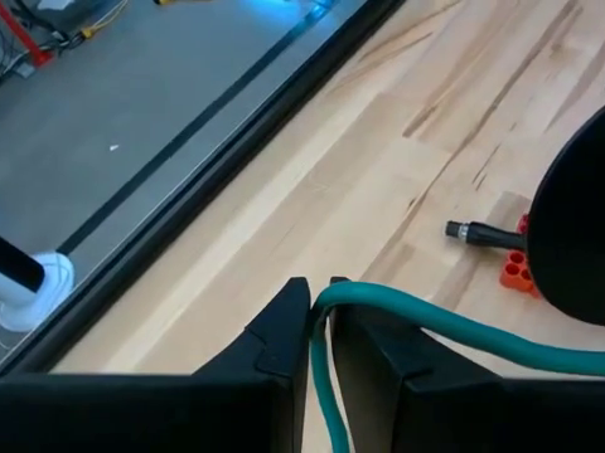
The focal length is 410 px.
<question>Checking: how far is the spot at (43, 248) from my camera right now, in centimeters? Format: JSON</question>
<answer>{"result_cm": 150.5}</answer>
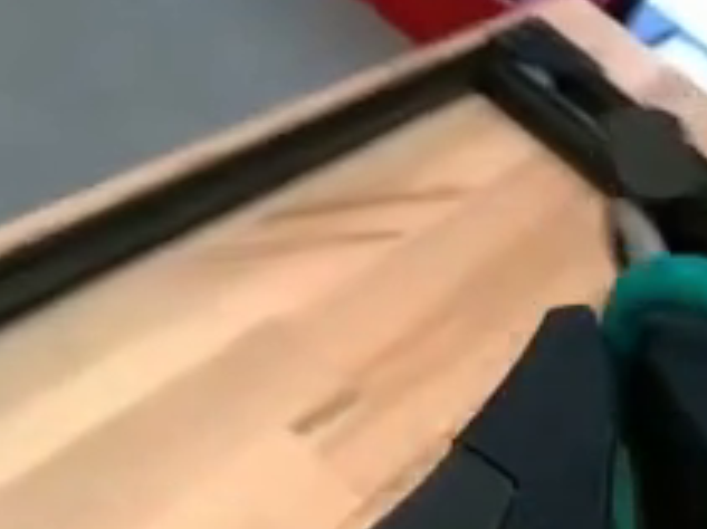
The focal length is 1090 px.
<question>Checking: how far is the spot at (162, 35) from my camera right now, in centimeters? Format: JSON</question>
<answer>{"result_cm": 196.9}</answer>
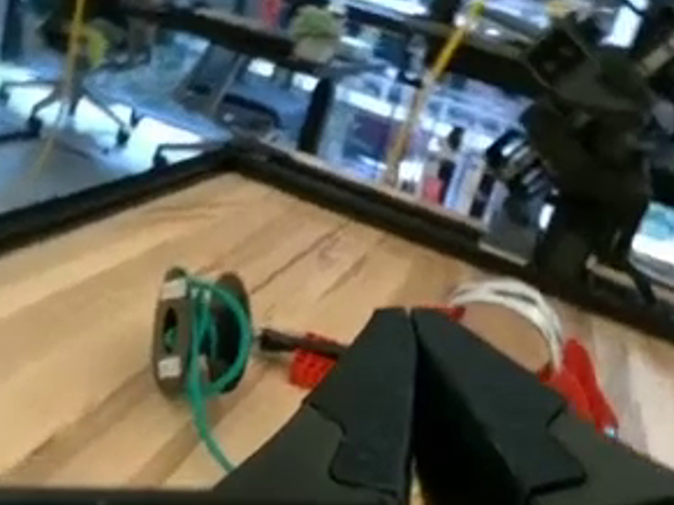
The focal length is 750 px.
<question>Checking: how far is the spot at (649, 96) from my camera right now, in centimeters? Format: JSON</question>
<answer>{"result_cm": 53.5}</answer>
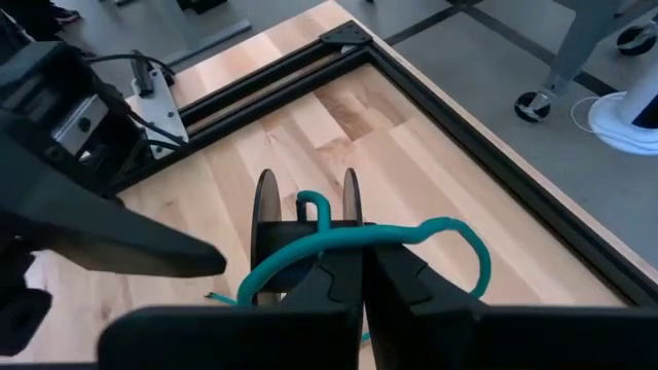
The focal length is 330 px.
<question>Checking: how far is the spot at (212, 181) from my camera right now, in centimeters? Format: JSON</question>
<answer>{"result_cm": 42.9}</answer>
